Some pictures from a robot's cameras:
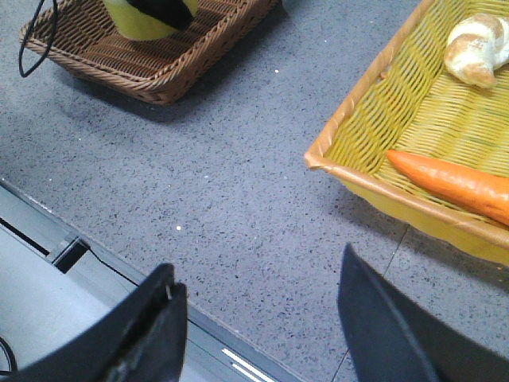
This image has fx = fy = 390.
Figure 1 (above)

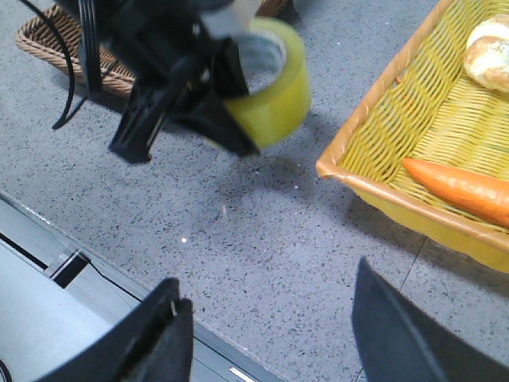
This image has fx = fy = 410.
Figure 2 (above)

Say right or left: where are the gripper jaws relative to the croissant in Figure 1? Left.
